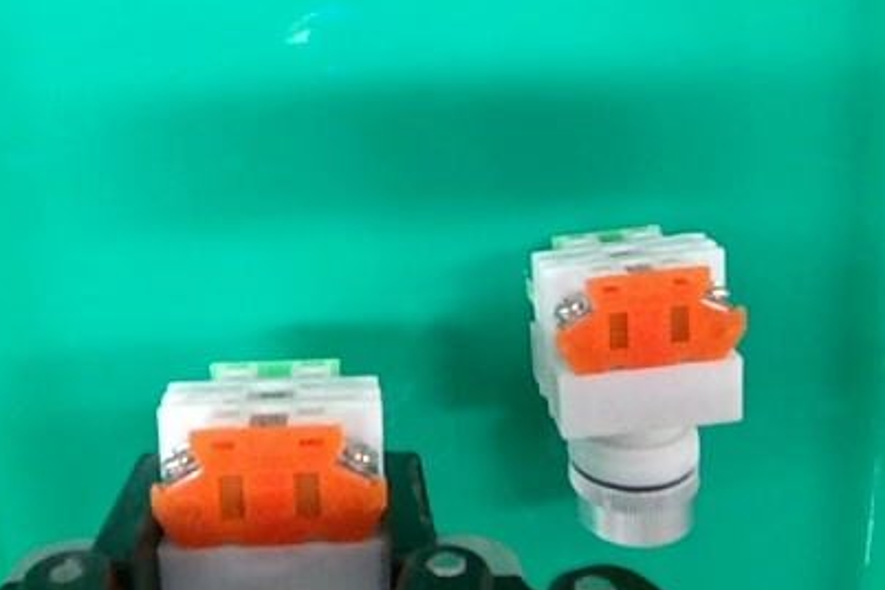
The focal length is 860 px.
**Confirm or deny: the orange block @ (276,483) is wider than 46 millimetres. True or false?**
False

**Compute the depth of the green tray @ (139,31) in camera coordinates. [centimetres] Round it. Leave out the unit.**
18

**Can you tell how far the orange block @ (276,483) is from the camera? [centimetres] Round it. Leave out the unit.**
13

